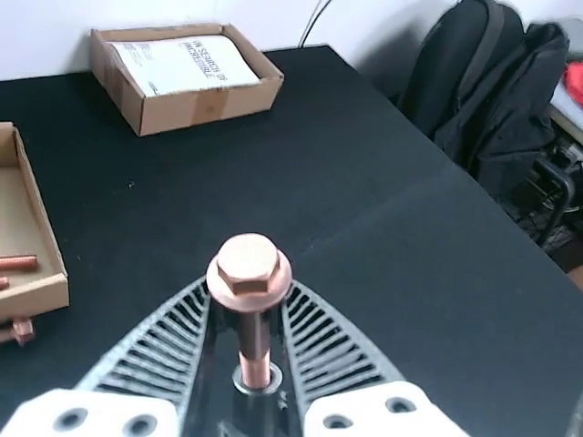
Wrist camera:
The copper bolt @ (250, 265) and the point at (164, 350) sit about 31 millimetres from each other.
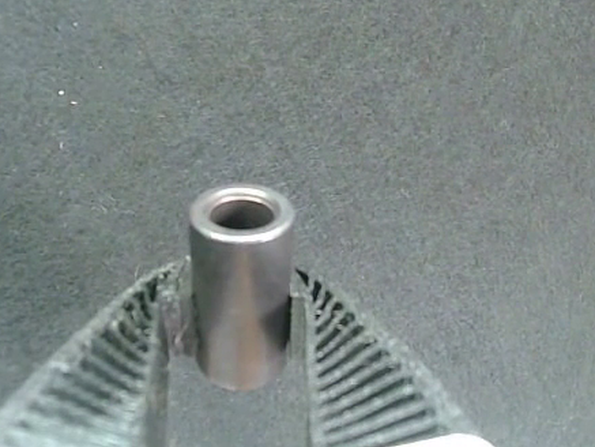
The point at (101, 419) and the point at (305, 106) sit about 118 millimetres from each other.
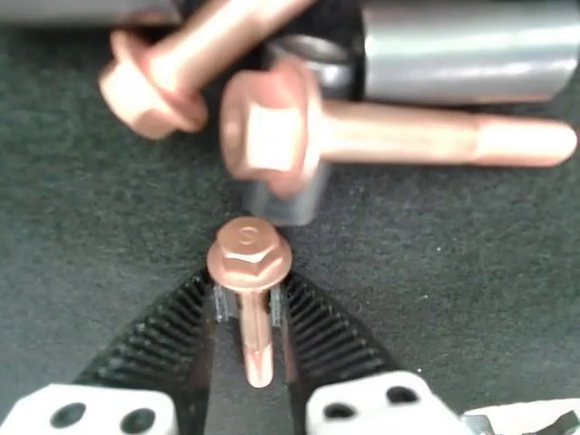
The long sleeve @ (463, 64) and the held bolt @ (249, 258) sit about 63 millimetres from each other.
